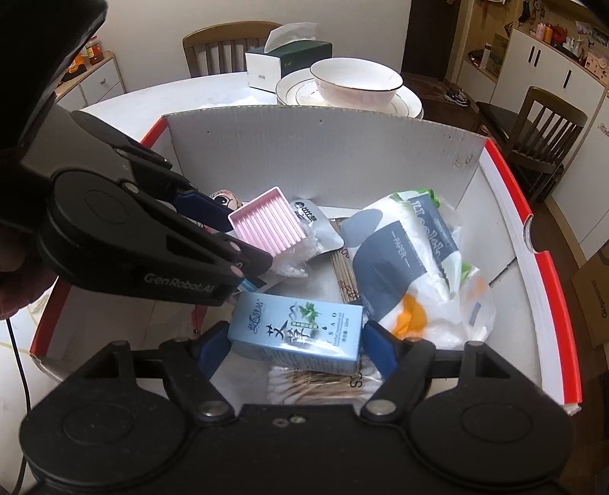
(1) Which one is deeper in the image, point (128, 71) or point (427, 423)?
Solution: point (128, 71)
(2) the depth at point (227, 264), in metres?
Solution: 0.118
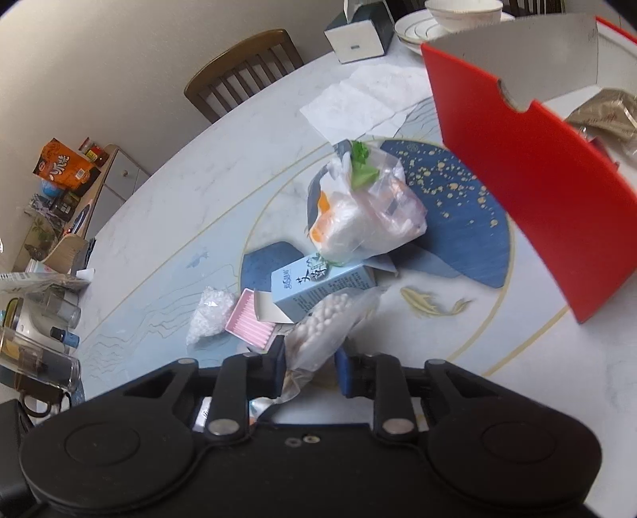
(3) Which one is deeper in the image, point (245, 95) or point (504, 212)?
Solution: point (245, 95)
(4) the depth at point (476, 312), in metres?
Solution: 0.174
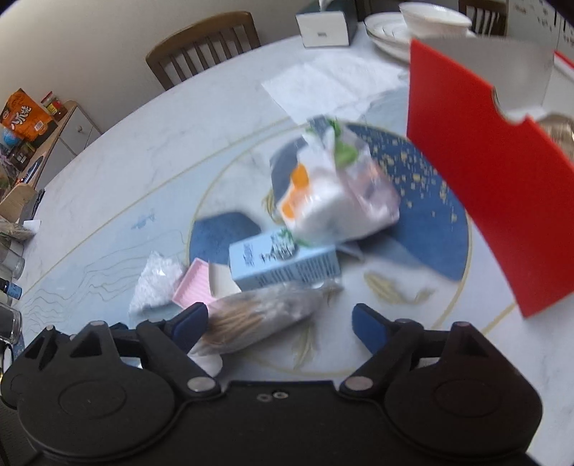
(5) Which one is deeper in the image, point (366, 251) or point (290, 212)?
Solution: point (366, 251)
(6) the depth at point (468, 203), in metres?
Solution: 0.175
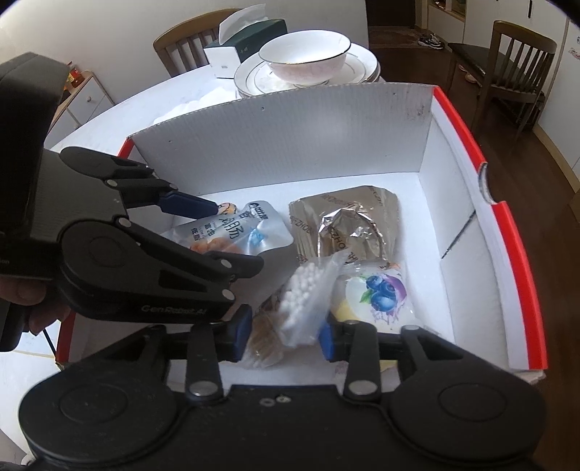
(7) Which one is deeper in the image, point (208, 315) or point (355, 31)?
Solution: point (355, 31)
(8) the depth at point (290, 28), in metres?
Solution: 0.879
